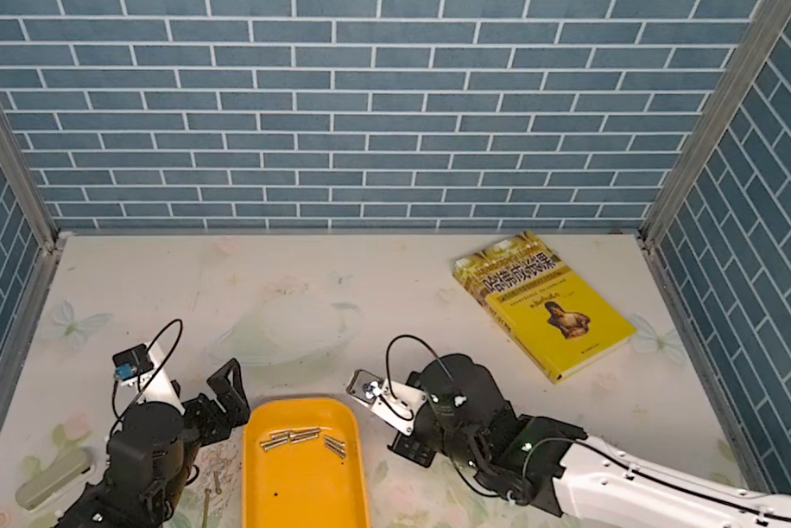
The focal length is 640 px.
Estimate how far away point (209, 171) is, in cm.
116.8
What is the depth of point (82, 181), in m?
1.18
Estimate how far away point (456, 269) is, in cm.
115.0
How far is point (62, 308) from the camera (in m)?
1.12
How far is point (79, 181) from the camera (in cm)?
117.5
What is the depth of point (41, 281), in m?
1.21
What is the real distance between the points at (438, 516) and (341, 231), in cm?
59.3
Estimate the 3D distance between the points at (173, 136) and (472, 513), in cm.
77.5
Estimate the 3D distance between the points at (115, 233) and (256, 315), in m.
0.36
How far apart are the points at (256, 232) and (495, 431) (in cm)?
76.8
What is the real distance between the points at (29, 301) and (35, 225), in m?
0.15
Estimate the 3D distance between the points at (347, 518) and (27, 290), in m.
0.75
